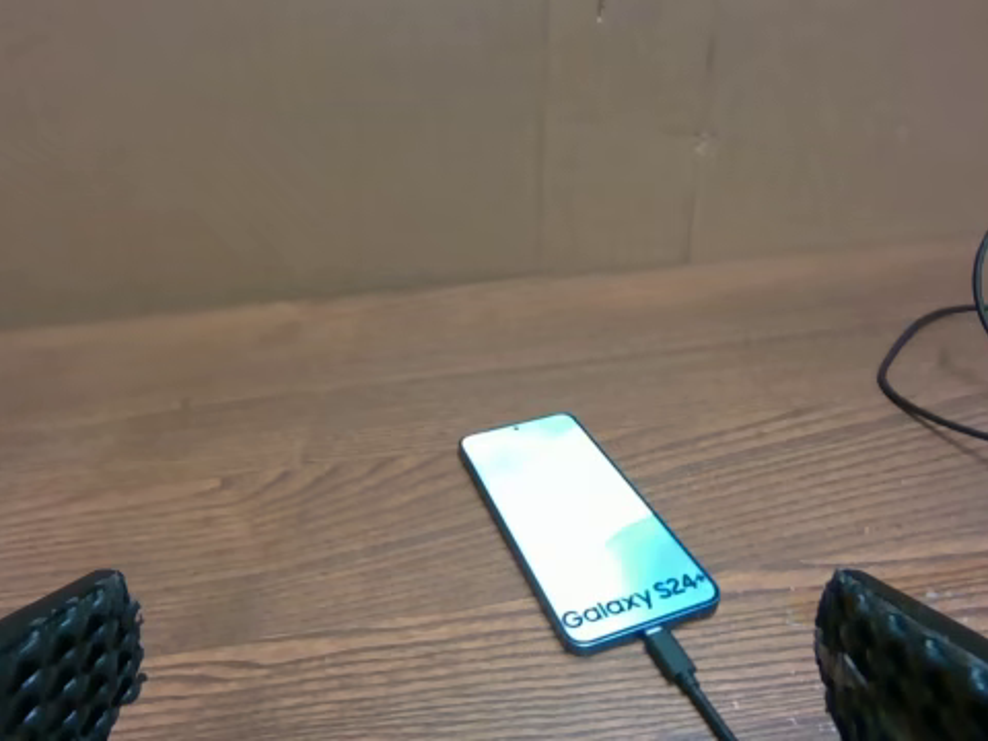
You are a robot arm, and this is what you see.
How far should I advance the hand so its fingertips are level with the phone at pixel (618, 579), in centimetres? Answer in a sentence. The forward offset of the phone at pixel (618, 579) from the gripper's fingertips along the gripper's axis is 16.0 centimetres.
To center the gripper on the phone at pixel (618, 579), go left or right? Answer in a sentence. For alignment with the phone at pixel (618, 579), the direction of travel is right.
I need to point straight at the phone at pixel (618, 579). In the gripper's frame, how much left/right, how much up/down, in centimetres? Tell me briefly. Move the gripper 7.3 centimetres right and 14.5 centimetres down.
